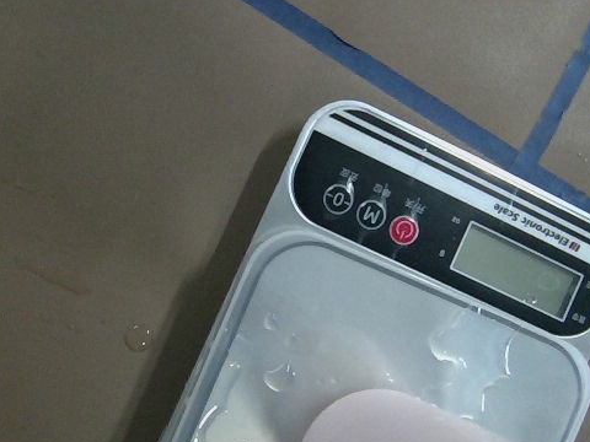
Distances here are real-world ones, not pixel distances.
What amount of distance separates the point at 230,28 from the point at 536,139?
0.463ft

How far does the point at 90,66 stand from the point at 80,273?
0.273ft

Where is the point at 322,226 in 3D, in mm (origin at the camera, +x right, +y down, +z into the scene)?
(11, 2, 223)

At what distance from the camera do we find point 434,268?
0.752ft

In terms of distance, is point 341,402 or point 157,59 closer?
point 341,402

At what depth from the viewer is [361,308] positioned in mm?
211

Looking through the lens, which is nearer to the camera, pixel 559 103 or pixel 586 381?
pixel 586 381

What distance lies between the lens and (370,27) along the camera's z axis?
0.246 meters

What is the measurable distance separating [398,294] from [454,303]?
0.022 meters

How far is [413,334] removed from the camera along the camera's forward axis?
21.4cm

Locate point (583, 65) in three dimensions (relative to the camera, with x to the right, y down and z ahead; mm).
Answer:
(128, -69, 260)

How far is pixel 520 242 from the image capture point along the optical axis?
0.770 ft

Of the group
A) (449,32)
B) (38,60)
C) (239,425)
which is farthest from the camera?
(449,32)

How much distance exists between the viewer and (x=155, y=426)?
23.3 cm

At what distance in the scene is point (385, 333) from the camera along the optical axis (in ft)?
0.696

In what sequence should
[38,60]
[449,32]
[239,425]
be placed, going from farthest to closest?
[449,32] > [38,60] > [239,425]

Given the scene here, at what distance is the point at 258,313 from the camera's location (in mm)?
206

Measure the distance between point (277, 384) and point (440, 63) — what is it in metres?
0.151

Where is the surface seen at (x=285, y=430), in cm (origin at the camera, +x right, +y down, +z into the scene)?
(-0.3, 7.7, 20.8)

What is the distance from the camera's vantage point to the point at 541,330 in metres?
0.220

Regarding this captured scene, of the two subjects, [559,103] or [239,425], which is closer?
[239,425]

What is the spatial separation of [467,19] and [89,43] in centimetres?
16.0
